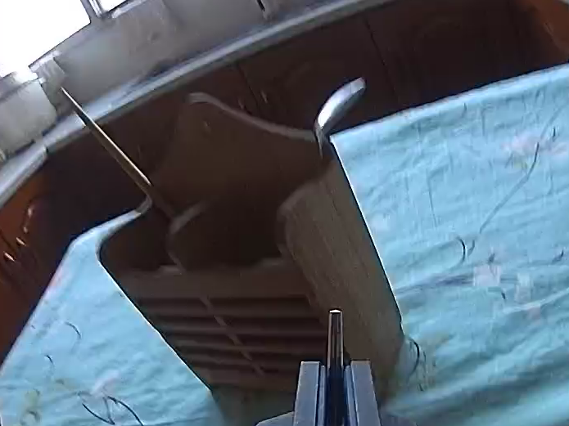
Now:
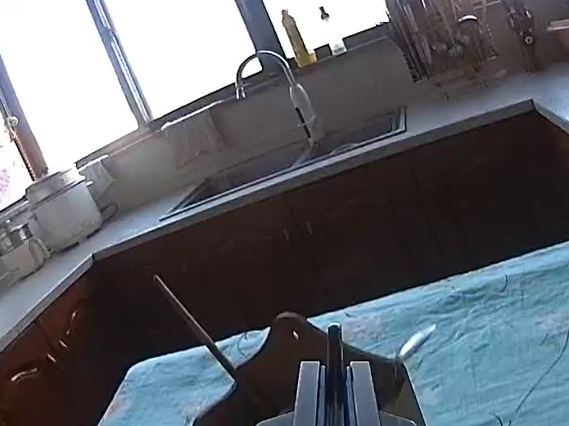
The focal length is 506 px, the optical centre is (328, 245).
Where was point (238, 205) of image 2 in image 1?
[190, 79]
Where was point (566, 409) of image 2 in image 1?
[539, 226]
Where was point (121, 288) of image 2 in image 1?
[76, 178]
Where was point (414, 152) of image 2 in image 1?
[371, 13]
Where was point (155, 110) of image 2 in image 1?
[105, 2]
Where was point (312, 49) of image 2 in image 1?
out of view
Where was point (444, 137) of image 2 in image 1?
out of view
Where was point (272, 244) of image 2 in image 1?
hidden
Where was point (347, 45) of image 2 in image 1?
out of view
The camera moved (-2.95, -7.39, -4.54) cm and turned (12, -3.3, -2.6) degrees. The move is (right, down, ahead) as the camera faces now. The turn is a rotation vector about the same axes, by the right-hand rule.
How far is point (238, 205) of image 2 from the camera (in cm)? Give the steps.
Match in image 1: (190, 79)
Lens distortion: too large to triangulate
Depth by eye ≈ 140.2 cm
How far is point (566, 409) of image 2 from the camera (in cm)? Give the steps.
Match in image 1: (539, 226)
Lens distortion: too large to triangulate
Depth by eye ≈ 37.8 cm
